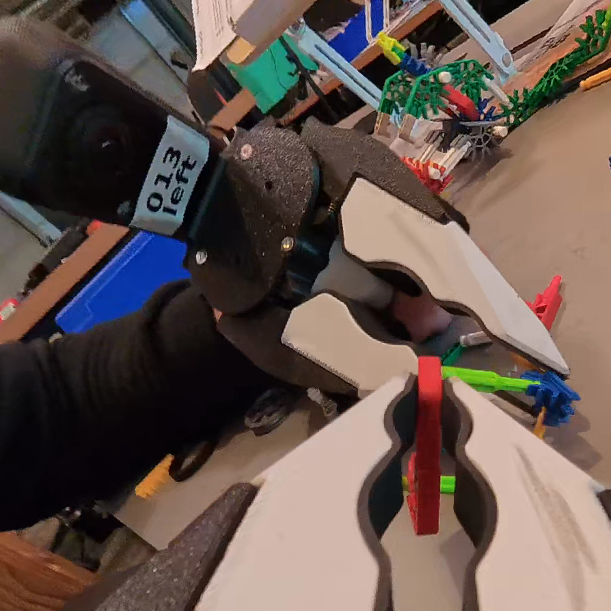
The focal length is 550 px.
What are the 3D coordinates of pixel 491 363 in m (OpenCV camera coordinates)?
(0.085, 0.027, 0.243)

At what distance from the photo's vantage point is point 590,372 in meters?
0.189

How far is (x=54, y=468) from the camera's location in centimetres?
41.6

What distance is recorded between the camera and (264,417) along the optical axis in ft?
1.184

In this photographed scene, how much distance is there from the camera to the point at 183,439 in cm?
42.4

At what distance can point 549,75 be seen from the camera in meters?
0.424

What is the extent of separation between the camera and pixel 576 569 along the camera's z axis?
66 millimetres

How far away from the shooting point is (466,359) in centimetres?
25.9

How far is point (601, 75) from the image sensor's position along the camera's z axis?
1.263ft

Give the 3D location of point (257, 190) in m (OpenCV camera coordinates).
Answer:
(-0.015, -0.039, 0.236)

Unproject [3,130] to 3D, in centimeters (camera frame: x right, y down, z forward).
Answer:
(-7.4, -4.0, 18.1)

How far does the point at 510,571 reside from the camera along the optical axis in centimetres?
6.8
